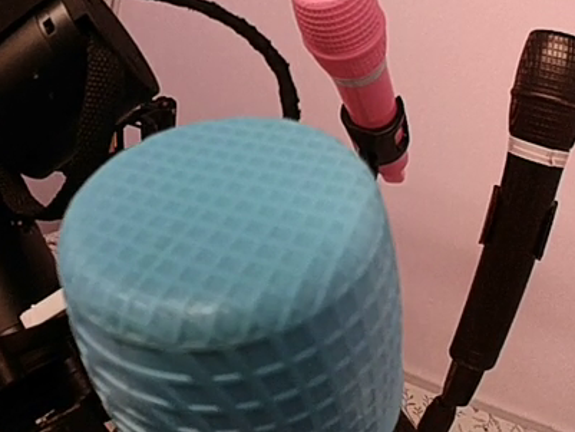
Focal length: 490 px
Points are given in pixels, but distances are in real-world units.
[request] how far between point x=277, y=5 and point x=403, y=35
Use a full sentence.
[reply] Measured in 3D, the distance from point x=277, y=5 to point x=403, y=35 is 19.2 centimetres.
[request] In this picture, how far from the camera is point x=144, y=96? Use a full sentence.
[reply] Point x=144, y=96 sits 15.8 centimetres from the camera.
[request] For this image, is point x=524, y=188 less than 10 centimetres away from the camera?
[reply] Nope
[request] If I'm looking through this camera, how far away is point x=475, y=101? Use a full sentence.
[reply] The picture puts point x=475, y=101 at a depth of 55.4 centimetres.
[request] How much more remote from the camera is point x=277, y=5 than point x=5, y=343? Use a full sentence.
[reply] Along the optical axis, point x=277, y=5 is offset behind point x=5, y=343 by 53.2 centimetres.
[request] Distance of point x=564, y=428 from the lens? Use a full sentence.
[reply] Point x=564, y=428 is at a depth of 56.4 centimetres.
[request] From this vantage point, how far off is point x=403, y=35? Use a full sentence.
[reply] Measured from the camera, point x=403, y=35 is 57.9 centimetres away.
